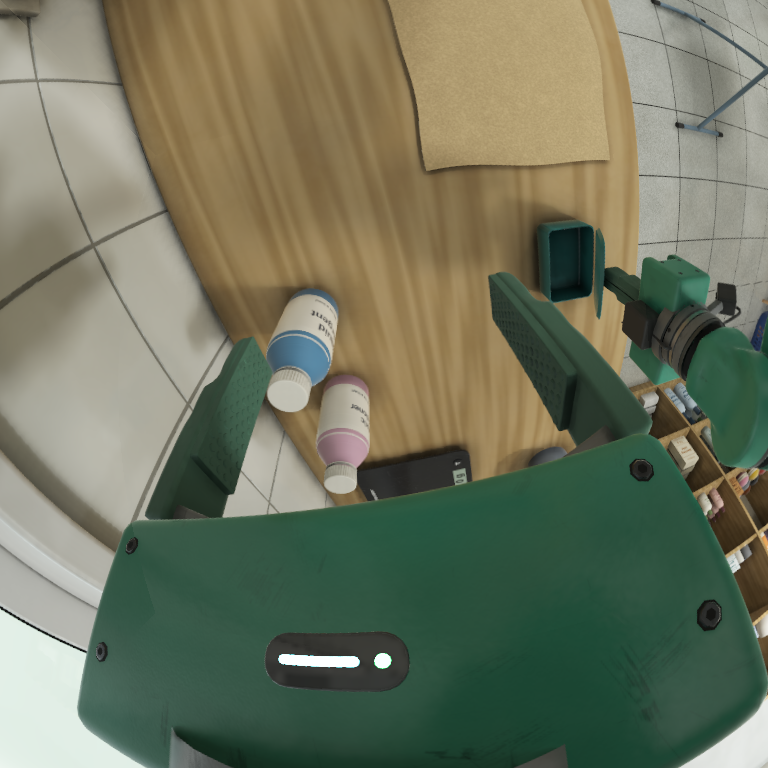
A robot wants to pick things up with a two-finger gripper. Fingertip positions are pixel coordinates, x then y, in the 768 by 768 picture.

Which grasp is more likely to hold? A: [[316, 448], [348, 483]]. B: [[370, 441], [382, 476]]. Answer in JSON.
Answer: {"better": "A", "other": "misses"}

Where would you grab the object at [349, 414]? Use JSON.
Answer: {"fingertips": [[314, 463], [367, 459]]}

